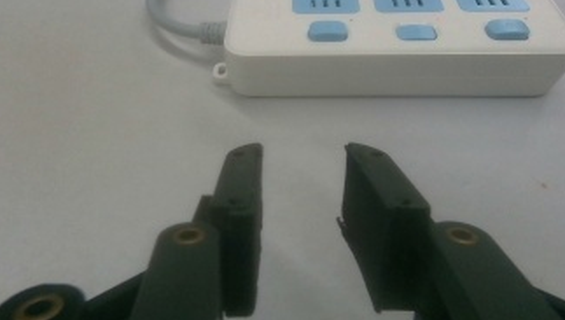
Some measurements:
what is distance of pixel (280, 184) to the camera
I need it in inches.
I'd estimate 6.7 in.
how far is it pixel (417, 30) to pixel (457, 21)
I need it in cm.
About 2.2 cm, straight-line.
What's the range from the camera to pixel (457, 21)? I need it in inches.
7.3 in or so.
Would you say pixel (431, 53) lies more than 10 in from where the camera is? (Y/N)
N.
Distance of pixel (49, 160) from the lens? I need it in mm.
Approximately 179 mm.
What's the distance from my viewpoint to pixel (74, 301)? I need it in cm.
It's roughly 5.8 cm from the lens.
